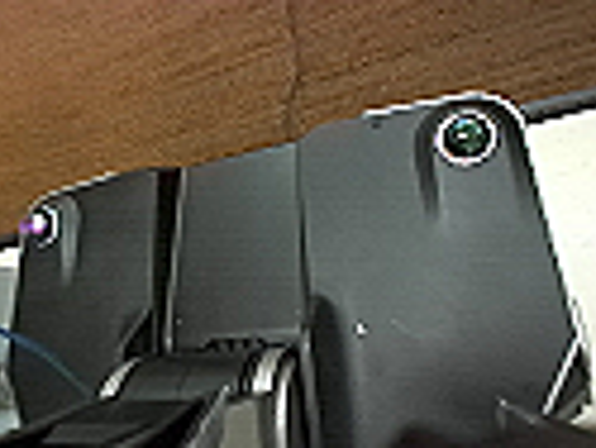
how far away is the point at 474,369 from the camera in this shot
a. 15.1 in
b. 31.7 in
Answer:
a
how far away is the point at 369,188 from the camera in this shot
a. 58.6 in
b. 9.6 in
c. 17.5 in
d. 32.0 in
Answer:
c
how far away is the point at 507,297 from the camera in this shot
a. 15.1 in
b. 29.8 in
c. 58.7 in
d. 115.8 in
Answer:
a
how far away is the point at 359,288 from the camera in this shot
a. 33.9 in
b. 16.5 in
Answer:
b
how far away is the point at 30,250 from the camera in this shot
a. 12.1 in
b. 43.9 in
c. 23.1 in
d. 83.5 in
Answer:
c
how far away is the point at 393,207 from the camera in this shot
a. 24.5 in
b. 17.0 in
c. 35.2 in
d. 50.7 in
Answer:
b
